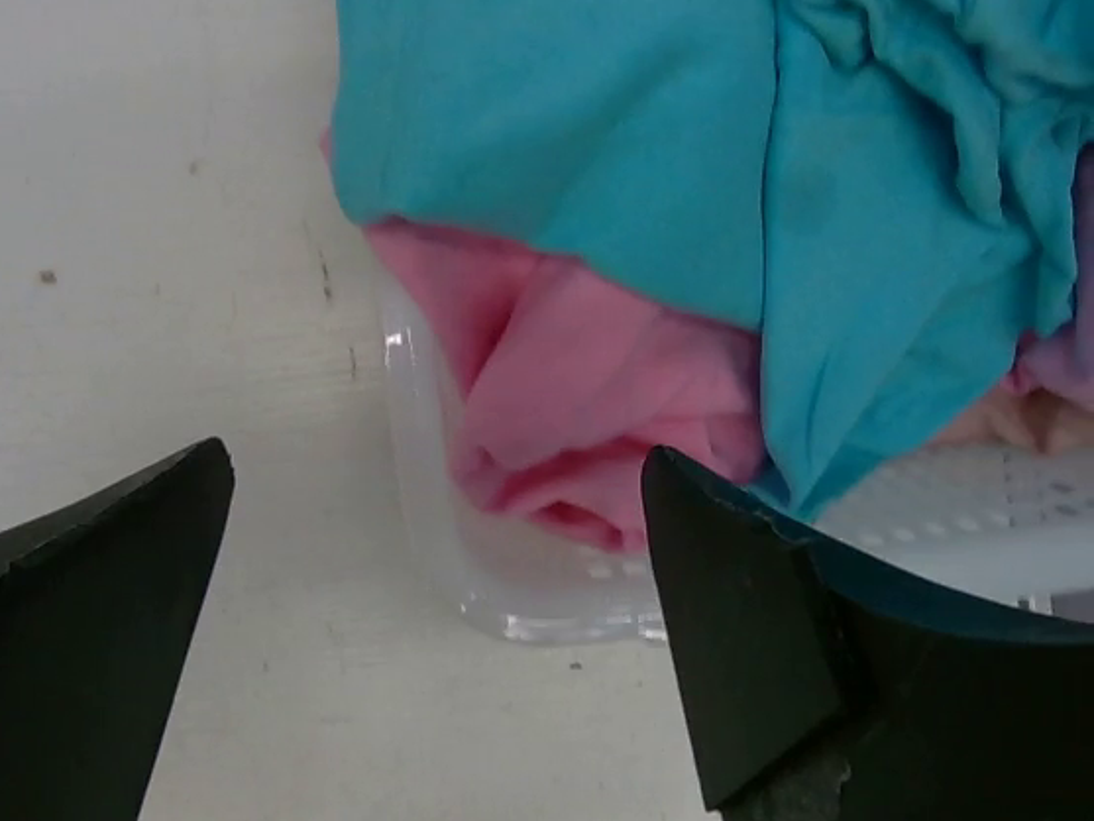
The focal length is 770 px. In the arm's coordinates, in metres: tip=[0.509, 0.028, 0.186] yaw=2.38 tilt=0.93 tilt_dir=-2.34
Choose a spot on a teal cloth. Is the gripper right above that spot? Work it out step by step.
Teal cloth: pixel (800, 114)
Where the gripper would land: (438, 447)
Offset right in the picture ≈ 0.101 m
Offset up in the picture ≈ 0.095 m
Picture right, in the arm's axes = (cos(yaw), sin(yaw)) = (cos(2.38), sin(2.38)) = (-0.724, 0.690)
Picture up, in the arm's axes = (-sin(yaw), cos(yaw)) = (-0.690, -0.724)
Move = offset right · picture right + offset up · picture up = 0.101 · (-0.724, 0.690) + 0.095 · (-0.690, -0.724) = (-0.139, 0.001) m
Target = tip + move = (0.509, 0.028) + (-0.139, 0.001) = (0.370, 0.029) m
Length of the move = √((-0.139)² + 0.001²) = 0.139 m
Lined up (within 0.02 m)? 0.139 ≥ 0.02, so no
